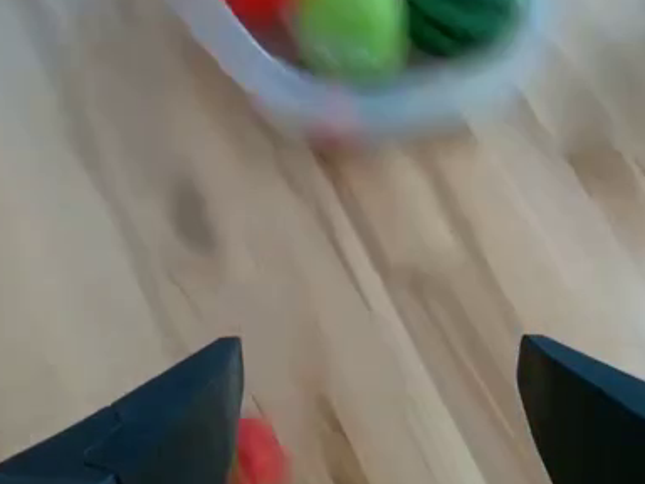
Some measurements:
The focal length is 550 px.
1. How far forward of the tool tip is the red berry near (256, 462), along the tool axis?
About 6.4 cm.
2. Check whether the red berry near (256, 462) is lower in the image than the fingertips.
Yes.
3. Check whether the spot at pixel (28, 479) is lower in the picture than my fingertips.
Yes.
